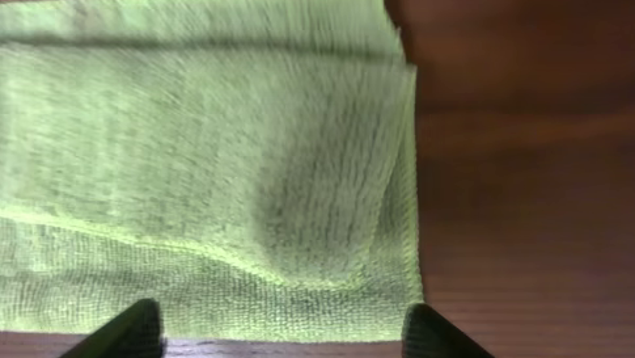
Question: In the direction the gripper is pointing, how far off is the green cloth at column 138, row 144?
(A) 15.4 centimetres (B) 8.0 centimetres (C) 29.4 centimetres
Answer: B

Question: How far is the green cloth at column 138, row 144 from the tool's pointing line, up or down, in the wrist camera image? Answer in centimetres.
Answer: up by 1.6 centimetres

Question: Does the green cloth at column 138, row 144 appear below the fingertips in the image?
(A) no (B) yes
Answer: A

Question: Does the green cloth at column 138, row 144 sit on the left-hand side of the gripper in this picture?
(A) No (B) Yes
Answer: B

